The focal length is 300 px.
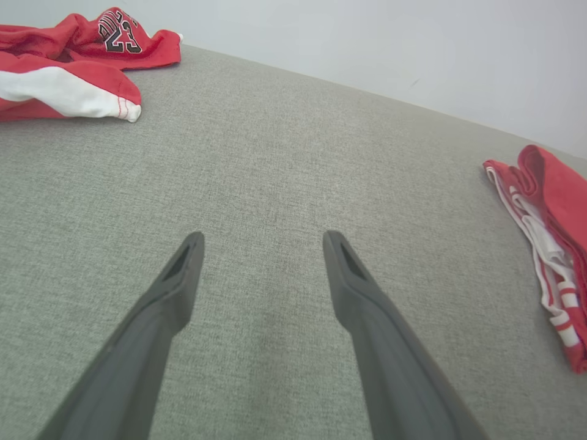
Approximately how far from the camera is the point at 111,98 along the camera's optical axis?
205 mm

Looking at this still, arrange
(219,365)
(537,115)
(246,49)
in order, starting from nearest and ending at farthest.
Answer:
(219,365)
(246,49)
(537,115)

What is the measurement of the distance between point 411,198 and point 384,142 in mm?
79

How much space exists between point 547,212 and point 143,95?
1.094ft

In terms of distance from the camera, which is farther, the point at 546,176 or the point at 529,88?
the point at 529,88

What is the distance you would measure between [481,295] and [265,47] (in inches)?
21.64

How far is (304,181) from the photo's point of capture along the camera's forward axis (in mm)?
218

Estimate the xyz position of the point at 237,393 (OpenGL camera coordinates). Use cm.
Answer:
(-2.5, -8.0, -12.9)

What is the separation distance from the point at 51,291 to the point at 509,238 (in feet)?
1.003

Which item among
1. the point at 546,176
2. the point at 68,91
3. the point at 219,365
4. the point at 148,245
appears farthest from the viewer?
the point at 546,176

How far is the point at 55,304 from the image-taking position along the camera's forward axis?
0.125 m

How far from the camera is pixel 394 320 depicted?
0.232 feet

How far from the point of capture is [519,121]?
657 mm

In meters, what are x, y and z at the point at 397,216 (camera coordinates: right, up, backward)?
(0.074, 0.003, -0.220)

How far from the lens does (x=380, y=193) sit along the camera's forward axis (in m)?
0.232

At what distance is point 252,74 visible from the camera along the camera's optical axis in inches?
13.65

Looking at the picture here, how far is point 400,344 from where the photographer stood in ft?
0.216

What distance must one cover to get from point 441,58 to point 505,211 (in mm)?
442

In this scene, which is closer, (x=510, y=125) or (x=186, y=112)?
(x=186, y=112)

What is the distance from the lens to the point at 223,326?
0.142 metres

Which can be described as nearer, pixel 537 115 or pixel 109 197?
pixel 109 197

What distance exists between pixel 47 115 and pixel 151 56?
0.508 ft

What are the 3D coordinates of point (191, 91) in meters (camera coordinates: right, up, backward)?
(-0.096, 0.121, -0.271)
